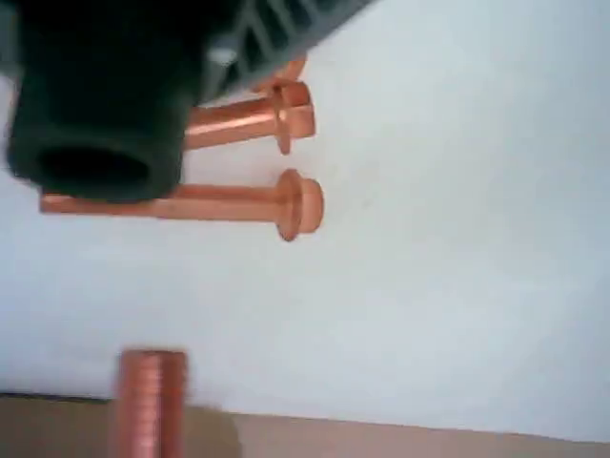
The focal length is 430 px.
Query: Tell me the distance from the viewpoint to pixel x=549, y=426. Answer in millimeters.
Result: 175 mm.
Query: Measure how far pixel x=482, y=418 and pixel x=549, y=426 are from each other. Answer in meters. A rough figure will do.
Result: 0.03 m.
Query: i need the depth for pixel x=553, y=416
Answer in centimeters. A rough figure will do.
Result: 18 cm.
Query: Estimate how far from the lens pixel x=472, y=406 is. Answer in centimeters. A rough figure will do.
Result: 18 cm.
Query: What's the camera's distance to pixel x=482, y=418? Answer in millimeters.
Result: 178 mm.
